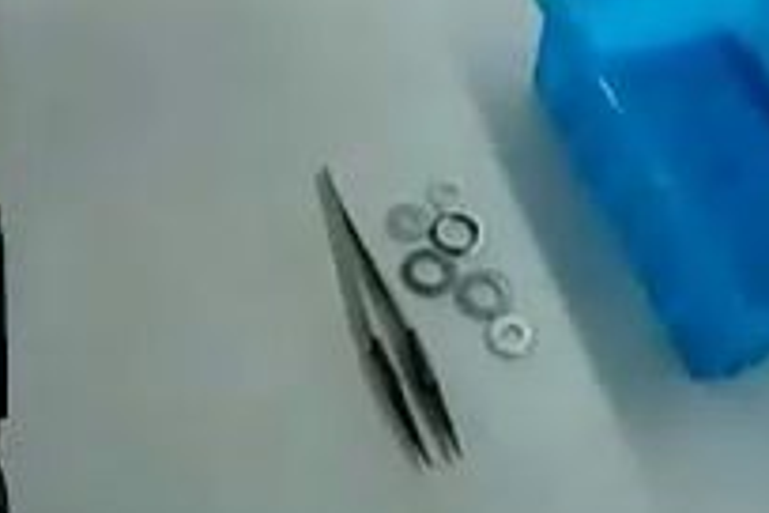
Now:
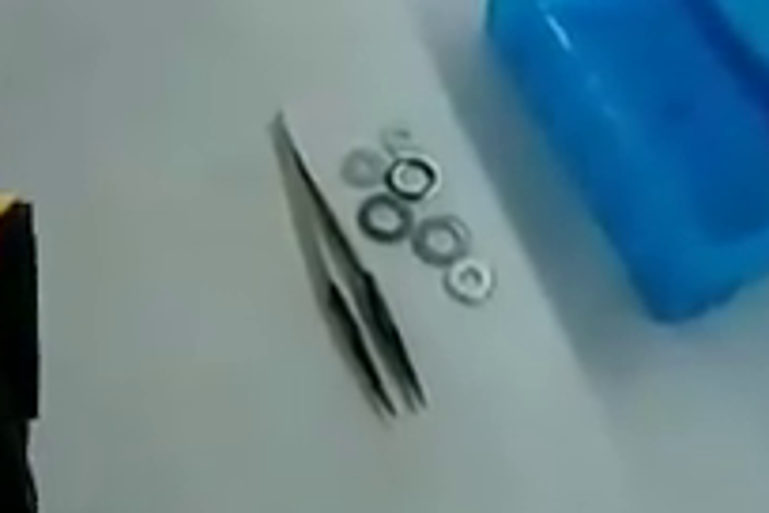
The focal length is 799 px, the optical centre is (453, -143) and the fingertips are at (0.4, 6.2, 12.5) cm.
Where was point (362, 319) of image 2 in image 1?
[402, 372]
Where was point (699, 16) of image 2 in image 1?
[746, 77]
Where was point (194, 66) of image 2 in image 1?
[240, 112]
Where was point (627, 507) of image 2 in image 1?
out of view
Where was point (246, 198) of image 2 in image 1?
[288, 243]
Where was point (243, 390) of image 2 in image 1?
[280, 435]
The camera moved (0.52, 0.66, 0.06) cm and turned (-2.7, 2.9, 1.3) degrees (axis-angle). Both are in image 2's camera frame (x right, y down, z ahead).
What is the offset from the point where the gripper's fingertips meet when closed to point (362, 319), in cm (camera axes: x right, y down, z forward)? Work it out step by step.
Match in image 1: (402, 372)
Lens distortion: too large to triangulate
Depth ≈ 21.7 cm
Right of the camera ≈ -2.8 cm
Down from the camera ≈ 14.3 cm
Offset = (right, down, depth) - fingertips = (-2.8, 14.3, 21.7) - (0.4, 6.2, 12.5) = (-3.2, 8.1, 9.2) cm
Would closing now pinch that exact spot? no
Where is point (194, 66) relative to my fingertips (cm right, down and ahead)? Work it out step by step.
Match in image 1: (240, 112)
Lens distortion: too large to triangulate
Depth ≈ 29.6 cm
Right of the camera ≈ -10.2 cm
Down from the camera ≈ 8.2 cm
Offset = (right, down, depth) - fingertips = (-10.2, 8.2, 29.6) - (0.4, 6.2, 12.5) = (-10.6, 2.0, 17.1) cm
Would closing now pinch that exact spot? no
